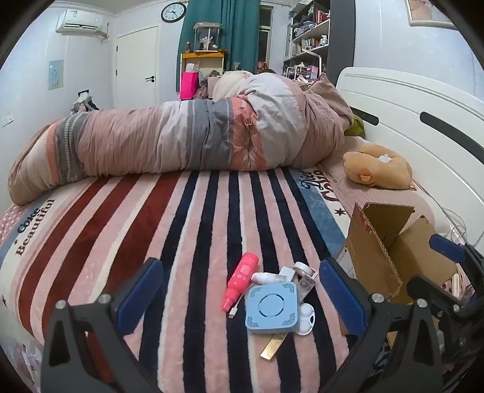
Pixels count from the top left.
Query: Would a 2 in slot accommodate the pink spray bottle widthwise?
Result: yep
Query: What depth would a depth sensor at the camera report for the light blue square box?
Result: 9.7 in
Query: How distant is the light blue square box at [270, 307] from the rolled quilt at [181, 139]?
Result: 20.3 in
